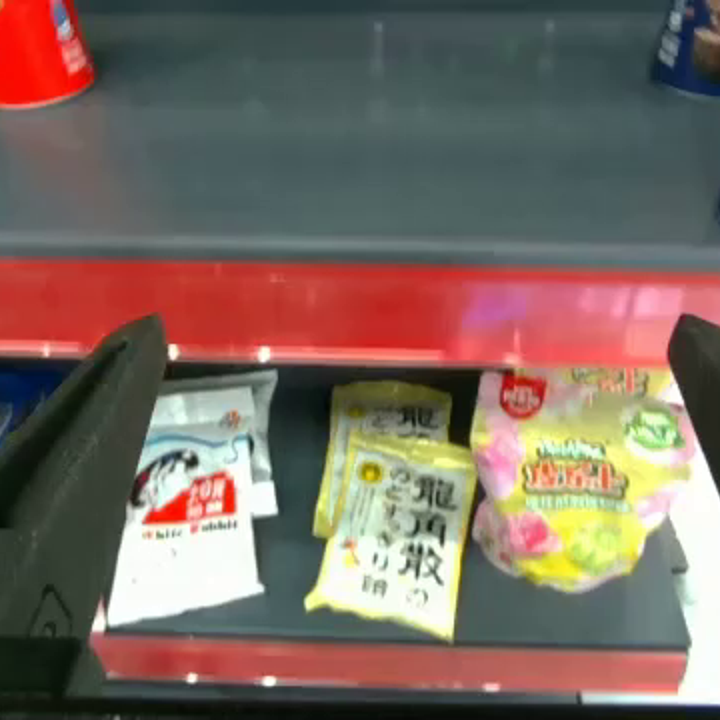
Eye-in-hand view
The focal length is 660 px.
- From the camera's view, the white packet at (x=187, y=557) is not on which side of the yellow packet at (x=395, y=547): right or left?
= right
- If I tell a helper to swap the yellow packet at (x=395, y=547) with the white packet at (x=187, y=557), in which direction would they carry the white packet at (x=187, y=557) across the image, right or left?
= right
